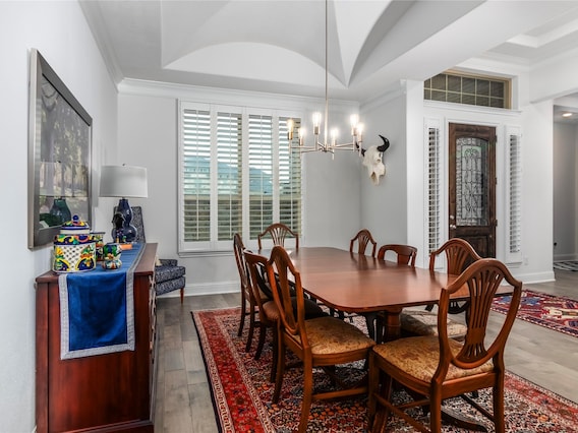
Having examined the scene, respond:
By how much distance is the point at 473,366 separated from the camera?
167 cm

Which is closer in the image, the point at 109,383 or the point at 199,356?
the point at 109,383

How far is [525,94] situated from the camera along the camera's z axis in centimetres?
584

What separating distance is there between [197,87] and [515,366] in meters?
4.68

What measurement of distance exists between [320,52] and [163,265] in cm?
337

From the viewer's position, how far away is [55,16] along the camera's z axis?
84.0 inches

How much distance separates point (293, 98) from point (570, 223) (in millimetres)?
7042

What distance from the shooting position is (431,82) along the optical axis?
5.42m

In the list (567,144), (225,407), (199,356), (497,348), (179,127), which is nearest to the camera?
(497,348)

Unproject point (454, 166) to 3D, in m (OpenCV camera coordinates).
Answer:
(2.40, -0.73, 5.39)

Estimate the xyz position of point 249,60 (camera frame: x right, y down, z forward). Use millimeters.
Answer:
(-510, -2017, 4680)

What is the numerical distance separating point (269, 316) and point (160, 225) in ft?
9.40

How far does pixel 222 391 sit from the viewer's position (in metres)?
2.36

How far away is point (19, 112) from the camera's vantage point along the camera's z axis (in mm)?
1657

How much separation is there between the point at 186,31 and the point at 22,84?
2.66 meters

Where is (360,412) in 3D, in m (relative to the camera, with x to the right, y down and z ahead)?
(0.42, 1.15, 2.15)

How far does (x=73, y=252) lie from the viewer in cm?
189

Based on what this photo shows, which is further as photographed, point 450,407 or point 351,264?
point 351,264

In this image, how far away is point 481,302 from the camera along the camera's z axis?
1.61 m

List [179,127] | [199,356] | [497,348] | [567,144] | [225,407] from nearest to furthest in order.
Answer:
[497,348]
[225,407]
[199,356]
[179,127]
[567,144]

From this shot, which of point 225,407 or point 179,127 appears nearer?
point 225,407

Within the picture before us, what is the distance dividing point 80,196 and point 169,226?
227 centimetres

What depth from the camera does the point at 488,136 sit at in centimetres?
562
